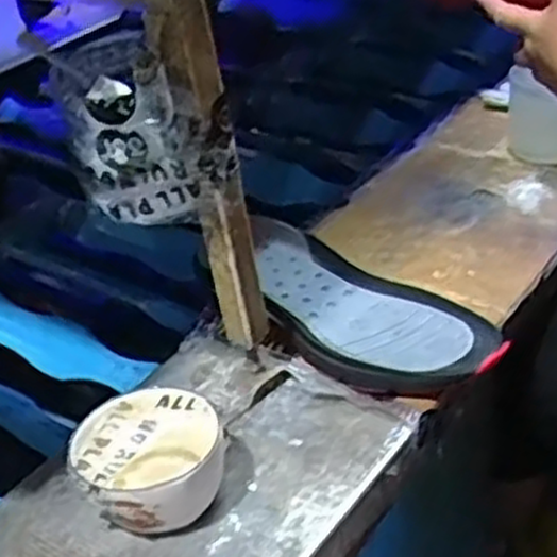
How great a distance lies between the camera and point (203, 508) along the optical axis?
57.5 cm

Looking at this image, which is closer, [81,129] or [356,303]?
[81,129]

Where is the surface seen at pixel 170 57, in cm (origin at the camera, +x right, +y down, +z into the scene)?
(-6.8, -13.7, 55.8)

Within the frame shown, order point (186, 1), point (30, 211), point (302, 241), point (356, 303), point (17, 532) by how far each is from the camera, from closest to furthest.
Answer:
point (186, 1) < point (17, 532) < point (356, 303) < point (302, 241) < point (30, 211)

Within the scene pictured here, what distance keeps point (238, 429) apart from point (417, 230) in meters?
0.32

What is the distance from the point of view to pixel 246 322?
0.66m

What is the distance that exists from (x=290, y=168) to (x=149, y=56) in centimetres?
58.3

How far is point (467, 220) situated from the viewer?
0.87 m

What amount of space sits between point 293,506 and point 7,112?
45.32 inches

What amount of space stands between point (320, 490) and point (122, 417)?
15.2 centimetres

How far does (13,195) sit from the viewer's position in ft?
3.77

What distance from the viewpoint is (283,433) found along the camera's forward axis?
65.5 cm

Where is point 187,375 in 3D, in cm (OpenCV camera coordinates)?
(-8.0, 8.6, 73.8)

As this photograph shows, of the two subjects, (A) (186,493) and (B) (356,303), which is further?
(B) (356,303)

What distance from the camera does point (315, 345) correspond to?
0.70m

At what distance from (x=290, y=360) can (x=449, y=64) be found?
2.736 ft

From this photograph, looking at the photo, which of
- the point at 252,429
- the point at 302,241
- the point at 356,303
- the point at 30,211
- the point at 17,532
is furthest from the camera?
the point at 30,211

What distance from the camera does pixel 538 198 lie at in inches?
35.05

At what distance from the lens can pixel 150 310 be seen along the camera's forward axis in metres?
0.91

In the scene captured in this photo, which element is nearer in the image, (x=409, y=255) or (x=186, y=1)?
(x=186, y=1)

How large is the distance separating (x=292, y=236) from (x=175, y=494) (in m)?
0.34

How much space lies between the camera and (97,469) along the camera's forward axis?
1.853ft

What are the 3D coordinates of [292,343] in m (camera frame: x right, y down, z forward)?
(0.012, 0.057, 0.723)
